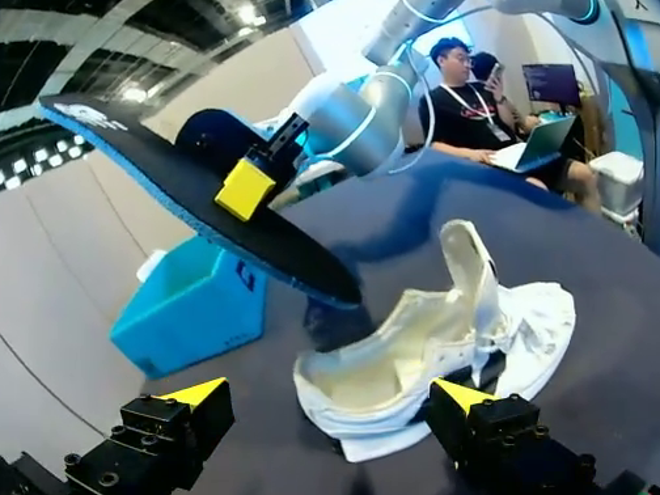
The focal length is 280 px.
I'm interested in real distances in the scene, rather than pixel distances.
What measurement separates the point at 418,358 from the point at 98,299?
2077 millimetres

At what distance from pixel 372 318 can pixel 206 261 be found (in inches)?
22.33

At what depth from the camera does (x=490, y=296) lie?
0.144 m

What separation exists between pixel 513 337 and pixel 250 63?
98.20 inches

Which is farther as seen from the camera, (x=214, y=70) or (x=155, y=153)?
(x=214, y=70)

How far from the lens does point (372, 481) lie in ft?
0.609

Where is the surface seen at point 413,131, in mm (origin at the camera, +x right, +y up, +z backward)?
(620, 891, -1910)

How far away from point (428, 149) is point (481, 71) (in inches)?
30.84

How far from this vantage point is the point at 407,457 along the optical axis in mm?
194

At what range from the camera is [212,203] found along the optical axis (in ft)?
0.428

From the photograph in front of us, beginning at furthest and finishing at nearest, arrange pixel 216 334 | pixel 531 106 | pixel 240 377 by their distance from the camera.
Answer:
pixel 531 106 > pixel 216 334 > pixel 240 377

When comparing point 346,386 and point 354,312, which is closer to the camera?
point 346,386

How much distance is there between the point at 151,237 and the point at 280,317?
2.290 m

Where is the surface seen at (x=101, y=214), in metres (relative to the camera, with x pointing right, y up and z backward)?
(-1.863, 0.340, -1.692)

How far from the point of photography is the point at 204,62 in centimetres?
456.3

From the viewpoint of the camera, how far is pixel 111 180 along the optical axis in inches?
71.69

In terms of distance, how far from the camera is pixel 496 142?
1.159 meters

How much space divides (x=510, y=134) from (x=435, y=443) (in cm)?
151.9

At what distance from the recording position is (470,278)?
19.1cm

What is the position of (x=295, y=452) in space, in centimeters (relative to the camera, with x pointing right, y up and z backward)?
(-3.9, -22.1, -24.0)

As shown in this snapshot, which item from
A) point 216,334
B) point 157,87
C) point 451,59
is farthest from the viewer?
point 157,87

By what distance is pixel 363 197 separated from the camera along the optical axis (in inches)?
31.52

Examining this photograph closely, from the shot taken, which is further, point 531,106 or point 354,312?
point 531,106
